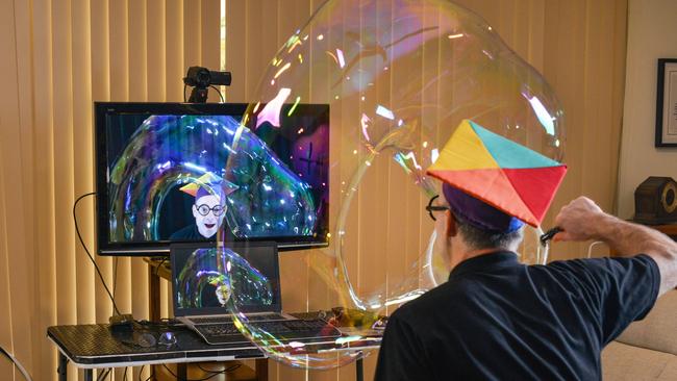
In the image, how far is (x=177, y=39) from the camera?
3.29m

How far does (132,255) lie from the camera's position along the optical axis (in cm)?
268

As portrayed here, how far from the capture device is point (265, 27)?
3.45 m

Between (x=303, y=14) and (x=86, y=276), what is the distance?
1211mm

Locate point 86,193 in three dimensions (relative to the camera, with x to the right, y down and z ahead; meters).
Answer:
(-0.82, 0.01, 3.16)

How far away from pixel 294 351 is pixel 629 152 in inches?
102

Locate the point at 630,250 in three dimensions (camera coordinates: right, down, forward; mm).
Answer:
(505, 104, 1669)

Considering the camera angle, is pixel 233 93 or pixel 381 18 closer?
pixel 381 18

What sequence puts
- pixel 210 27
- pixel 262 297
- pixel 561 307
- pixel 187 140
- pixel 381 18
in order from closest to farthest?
pixel 561 307 < pixel 381 18 < pixel 262 297 < pixel 187 140 < pixel 210 27

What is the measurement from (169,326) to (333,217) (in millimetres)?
778

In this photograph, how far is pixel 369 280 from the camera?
199cm

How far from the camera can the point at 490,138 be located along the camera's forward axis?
4.75 ft

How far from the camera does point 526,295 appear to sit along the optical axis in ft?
4.52

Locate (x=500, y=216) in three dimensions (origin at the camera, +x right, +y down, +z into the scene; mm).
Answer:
(235, 37, 1400)

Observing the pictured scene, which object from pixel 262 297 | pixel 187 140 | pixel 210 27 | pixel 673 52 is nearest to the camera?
pixel 262 297

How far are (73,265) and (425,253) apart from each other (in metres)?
1.57

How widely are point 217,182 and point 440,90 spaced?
106cm

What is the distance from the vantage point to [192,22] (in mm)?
3312

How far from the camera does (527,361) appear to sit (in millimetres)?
1347

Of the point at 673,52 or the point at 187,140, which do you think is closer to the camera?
the point at 187,140

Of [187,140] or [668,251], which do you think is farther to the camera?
[187,140]

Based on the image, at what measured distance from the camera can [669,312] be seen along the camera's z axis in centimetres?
264

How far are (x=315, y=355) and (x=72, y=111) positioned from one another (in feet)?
4.86
